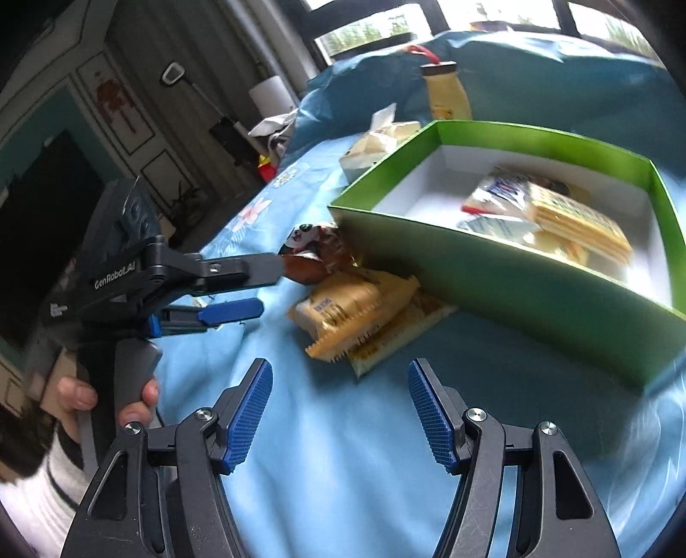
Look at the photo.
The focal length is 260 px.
Question: Need depth of the spot at pixel (515, 244) from the camera. Use cm. Round it. Leave out the unit.
Answer: 11

Question: Need depth of the spot at pixel (127, 345) from the camera. Use cm. Round it. Leave out the unit.
Answer: 13

Question: Need depth of the spot at pixel (417, 216) from the camera. Use cm. Round it. Leave out the unit.
Answer: 26

Question: Need depth of the spot at pixel (322, 520) from the camera. Use cm. Round it. Leave out the unit.
Answer: 11

